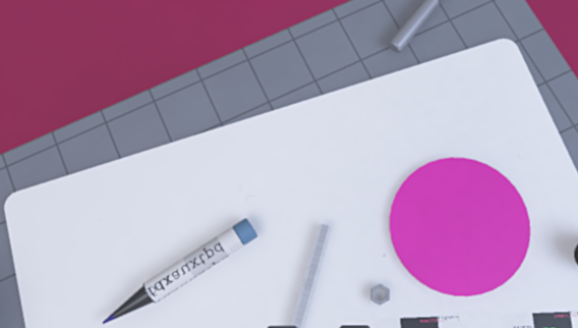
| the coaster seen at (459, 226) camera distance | 42.1 centimeters |
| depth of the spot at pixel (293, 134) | 45.2 centimeters |
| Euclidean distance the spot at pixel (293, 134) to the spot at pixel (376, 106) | 6.7 centimeters |
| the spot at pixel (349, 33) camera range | 47.4 centimeters |
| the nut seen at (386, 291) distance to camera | 41.0 centimeters |
